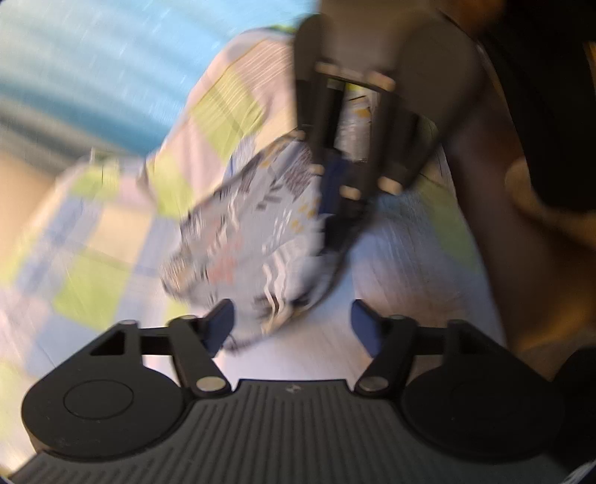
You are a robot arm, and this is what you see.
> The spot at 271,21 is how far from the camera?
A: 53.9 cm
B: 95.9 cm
A: 53.9 cm
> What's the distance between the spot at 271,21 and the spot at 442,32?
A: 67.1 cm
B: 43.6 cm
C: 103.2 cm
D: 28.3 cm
A: 67.1 cm
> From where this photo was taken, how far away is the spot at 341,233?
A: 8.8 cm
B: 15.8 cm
B: 15.8 cm
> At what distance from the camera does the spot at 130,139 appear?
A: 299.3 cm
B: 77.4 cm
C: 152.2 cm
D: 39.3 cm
B: 77.4 cm
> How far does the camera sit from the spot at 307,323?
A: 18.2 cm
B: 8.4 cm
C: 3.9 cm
A: 18.2 cm
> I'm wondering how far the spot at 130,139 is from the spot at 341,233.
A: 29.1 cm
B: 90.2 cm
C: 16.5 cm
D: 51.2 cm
B: 90.2 cm
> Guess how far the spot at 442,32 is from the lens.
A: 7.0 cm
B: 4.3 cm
A: 7.0 cm
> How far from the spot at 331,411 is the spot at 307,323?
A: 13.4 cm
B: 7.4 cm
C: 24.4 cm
A: 13.4 cm
